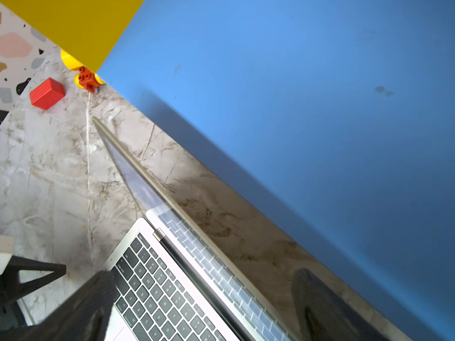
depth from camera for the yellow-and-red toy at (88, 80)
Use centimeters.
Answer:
Depth: 37.2 centimeters.
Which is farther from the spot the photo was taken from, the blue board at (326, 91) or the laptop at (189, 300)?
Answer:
the laptop
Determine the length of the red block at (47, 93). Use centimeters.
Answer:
close to 6.7 centimeters
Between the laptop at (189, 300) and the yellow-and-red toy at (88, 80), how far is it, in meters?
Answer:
It comes to 0.381 meters.
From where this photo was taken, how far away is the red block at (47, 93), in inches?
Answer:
I'd say 15.8 inches.
